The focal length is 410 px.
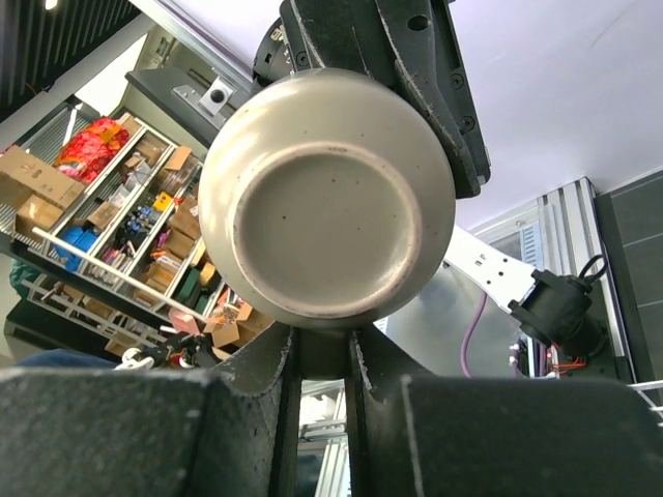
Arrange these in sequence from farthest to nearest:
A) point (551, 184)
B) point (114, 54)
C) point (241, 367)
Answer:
1. point (114, 54)
2. point (551, 184)
3. point (241, 367)

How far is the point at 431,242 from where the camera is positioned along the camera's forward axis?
91 mm

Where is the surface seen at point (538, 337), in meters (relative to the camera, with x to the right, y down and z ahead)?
(0.251, 0.109, 0.493)

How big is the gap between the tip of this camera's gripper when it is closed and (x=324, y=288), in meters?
0.06

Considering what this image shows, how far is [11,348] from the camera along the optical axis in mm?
3595

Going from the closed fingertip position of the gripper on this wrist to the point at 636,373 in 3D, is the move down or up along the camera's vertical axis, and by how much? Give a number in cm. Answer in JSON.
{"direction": "down", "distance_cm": 13.5}

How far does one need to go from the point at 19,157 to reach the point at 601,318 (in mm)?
4069

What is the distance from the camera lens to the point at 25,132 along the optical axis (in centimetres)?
341.4

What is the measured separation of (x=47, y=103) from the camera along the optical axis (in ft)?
11.61

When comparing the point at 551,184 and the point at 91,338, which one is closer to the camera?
the point at 551,184

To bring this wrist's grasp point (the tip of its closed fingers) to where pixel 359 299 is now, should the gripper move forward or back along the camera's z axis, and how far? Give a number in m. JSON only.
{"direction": "back", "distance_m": 0.057}

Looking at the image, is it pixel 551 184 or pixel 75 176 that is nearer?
pixel 551 184

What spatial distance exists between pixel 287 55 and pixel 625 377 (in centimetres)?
53.5

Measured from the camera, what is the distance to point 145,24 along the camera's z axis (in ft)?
13.35

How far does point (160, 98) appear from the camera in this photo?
63.1 cm

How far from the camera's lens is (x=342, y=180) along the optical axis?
0.269 feet

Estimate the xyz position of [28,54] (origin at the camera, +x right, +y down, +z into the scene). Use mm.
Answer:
(-2393, -1523, 3156)

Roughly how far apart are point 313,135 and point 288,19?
5.08 inches

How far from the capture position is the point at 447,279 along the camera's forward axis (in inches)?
33.79

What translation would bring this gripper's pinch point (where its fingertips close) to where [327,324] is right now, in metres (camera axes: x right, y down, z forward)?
(0.001, 0.001, -0.047)

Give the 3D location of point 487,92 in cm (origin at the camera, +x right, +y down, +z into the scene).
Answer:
(24.4, -24.6, 63.6)

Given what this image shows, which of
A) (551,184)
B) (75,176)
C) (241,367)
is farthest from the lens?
(75,176)

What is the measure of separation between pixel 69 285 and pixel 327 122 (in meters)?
4.20

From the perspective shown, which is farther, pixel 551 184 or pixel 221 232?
pixel 551 184

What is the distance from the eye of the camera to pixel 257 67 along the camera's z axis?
10.23 inches

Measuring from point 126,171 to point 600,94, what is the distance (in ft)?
13.36
